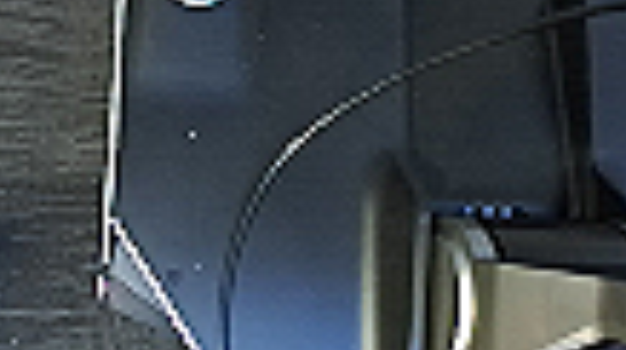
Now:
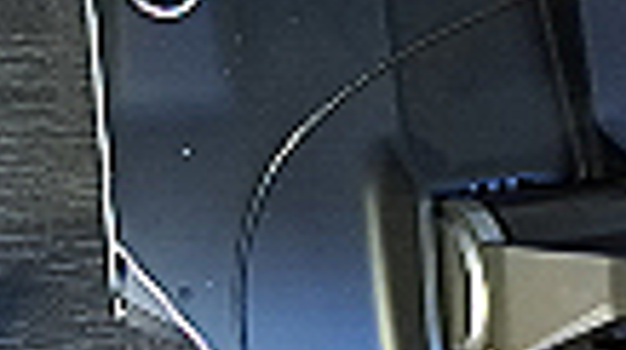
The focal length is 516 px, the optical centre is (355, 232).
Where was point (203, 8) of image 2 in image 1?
[231, 2]
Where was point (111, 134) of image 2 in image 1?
[124, 110]
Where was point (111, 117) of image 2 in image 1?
[128, 95]
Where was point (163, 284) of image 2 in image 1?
[155, 266]
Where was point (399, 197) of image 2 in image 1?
[397, 208]
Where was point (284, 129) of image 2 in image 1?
[293, 127]
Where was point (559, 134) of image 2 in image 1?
[557, 171]
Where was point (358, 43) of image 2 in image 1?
[376, 56]
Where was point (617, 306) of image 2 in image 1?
[605, 328]
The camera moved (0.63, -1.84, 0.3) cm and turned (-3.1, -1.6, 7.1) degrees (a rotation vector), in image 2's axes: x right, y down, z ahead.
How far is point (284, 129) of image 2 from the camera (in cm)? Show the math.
Match in image 1: (293, 127)
Lens distortion: small
With the camera's turn undone = (293, 127) rotated by (3.1, 1.6, -7.1) degrees = (293, 106)
Parallax in y = 106 − 129 = -23 px
Pixels from centre = 106 − 232 = -126 px
Depth = (focal length × move down − pixels from centre × move ahead) / parallax = (516 × (-1.84) − (-126) × 0.3) / (-23) = (-949.44 − (-37.8)) / (-23) = -911.64 / (-23) = 39.6 cm
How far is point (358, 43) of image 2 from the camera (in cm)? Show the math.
Match in image 1: (376, 56)
Lens distortion: small
With the camera's turn undone = (376, 56) rotated by (3.1, 1.6, -7.1) degrees = (367, 22)
Parallax in y = 22 − 43 = -21 px
Pixels from centre = 22 − 232 = -210 px
Depth = (focal length × move down − pixels from centre × move ahead) / parallax = (516 × (-1.84) − (-210) × 0.3) / (-21) = (-949.44 − (-63)) / (-21) = -886.44 / (-21) = 42.2 cm
